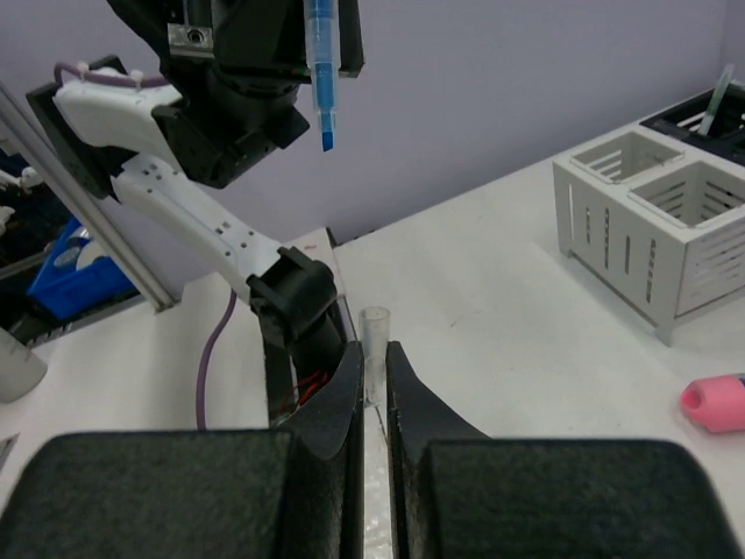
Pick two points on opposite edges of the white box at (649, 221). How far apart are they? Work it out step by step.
Physical size: about 20.1 cm
Endpoints: (649, 131), (649, 319)
Size in the image = 319 - 131 = 188 px
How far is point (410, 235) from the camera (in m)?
0.714
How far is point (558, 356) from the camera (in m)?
0.470
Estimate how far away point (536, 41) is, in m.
0.692
